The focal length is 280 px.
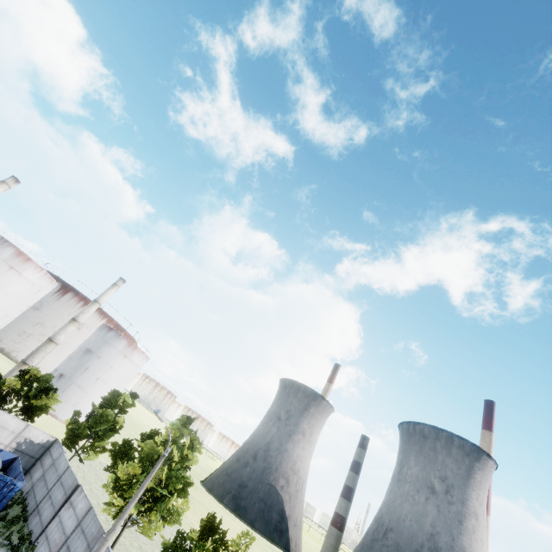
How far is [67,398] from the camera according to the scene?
167ft

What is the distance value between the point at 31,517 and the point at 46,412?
9986mm

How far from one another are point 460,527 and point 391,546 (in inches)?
636

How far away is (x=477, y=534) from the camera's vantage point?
6266 cm

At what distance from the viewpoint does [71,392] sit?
51469 millimetres

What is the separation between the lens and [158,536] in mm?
32469

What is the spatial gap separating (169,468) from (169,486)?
1073 millimetres

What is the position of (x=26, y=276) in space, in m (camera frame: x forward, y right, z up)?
(46.66, -42.21, -0.07)

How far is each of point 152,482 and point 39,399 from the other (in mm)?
16098

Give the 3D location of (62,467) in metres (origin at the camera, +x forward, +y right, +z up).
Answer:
(22.38, -17.31, -15.49)

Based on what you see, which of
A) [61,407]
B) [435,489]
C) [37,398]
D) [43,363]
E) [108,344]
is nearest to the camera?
[37,398]

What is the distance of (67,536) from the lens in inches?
684

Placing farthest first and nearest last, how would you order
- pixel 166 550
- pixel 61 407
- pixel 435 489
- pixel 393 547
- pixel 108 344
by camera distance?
1. pixel 435 489
2. pixel 393 547
3. pixel 108 344
4. pixel 61 407
5. pixel 166 550

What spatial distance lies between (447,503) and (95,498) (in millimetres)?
75357

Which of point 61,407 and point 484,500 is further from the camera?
point 484,500

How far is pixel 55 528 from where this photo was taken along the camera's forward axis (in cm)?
1830

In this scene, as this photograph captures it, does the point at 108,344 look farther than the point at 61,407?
Yes

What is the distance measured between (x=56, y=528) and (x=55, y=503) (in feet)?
6.90

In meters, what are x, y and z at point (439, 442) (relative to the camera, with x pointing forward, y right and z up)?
(73.44, 43.49, -44.18)

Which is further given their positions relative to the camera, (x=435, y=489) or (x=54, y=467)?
(x=435, y=489)

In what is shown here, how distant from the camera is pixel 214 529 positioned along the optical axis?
55.2 ft

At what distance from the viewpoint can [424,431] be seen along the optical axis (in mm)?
76562

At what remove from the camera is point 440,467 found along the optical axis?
70000mm
